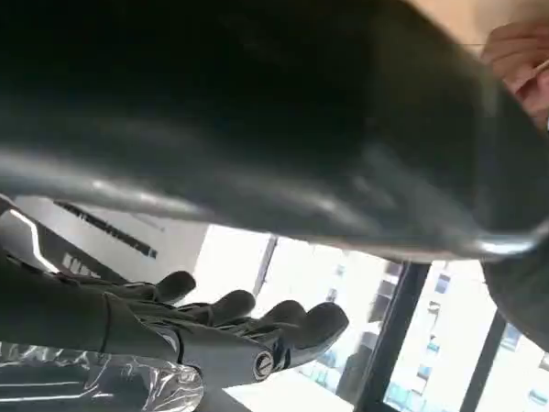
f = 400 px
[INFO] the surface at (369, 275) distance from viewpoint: 3.5m
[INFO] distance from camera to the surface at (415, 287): 3.2m
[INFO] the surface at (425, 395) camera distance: 3.1m
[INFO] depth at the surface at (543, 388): 2.9m
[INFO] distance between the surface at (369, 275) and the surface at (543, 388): 1.4m
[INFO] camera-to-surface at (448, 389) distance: 3.1m
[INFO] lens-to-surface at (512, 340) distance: 3.0m
